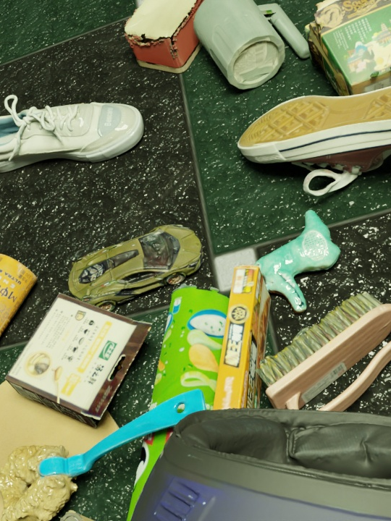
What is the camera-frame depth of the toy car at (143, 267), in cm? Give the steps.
Edge pixels: (70, 292), (199, 240)
Physical size parallel to the image plane ≈ 15.8 cm
Apparent size = √((199 - 70)² + (292 - 240)²) = 139 px
Focal length ≈ 660 px
Distance from the camera = focal length · physical size / apparent size = 660 · 15.8 / 139 = 75.0 cm
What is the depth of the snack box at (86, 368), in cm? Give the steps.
Edge pixels: (101, 308), (47, 406)
Physical size parallel to the image plane ≈ 11.7 cm
Apparent size = √((101 - 47)² + (406 - 308)²) = 112 px
Distance from the camera = focal length · physical size / apparent size = 660 · 11.7 / 112 = 68.9 cm
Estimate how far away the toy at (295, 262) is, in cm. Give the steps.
Edge pixels: (267, 289), (328, 228)
Physical size parallel to the image plane ≈ 8.9 cm
Apparent size = √((328 - 267)² + (289 - 228)²) = 86 px
Distance from the camera = focal length · physical size / apparent size = 660 · 8.9 / 86 = 68.3 cm
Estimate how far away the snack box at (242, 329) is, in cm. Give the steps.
Edge pixels: (255, 265), (235, 408)
Physical size parallel to the image plane ≈ 13.7 cm
Apparent size = √((255 - 235)² + (408 - 265)²) = 144 px
Distance from the camera = focal length · physical size / apparent size = 660 · 13.7 / 144 = 62.8 cm
